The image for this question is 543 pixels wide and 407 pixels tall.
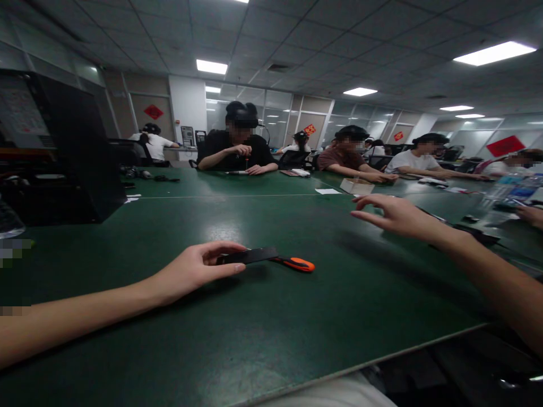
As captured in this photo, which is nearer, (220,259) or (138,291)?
(138,291)

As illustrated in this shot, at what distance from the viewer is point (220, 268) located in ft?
0.770

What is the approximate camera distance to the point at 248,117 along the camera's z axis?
3.283 ft

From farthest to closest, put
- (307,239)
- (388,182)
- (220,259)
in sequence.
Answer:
1. (388,182)
2. (307,239)
3. (220,259)

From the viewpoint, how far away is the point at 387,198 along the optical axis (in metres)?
0.346

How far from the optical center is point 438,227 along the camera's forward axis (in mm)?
295

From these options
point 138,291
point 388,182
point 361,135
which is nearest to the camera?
point 138,291

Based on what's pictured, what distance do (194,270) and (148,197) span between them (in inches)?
20.45

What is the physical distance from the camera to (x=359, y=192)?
0.860m

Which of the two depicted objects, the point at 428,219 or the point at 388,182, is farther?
the point at 388,182

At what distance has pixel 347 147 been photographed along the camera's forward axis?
1395mm

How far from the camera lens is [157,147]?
221.9 centimetres

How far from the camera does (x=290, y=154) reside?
2932 millimetres

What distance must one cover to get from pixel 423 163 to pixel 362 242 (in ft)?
7.731

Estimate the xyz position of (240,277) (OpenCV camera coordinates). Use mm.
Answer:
(-51, 161, 285)

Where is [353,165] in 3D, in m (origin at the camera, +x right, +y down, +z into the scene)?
(0.713, -0.447, 1.616)

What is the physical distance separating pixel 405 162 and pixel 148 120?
568.9 cm

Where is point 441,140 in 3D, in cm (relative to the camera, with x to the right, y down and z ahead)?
(151.3, -75.7, 172.7)

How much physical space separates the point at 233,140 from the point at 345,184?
29.19 inches

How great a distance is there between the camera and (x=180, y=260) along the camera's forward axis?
0.774 feet

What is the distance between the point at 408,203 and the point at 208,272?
0.349 metres

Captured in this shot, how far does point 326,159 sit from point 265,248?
1.421 metres

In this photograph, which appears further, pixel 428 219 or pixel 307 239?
pixel 307 239
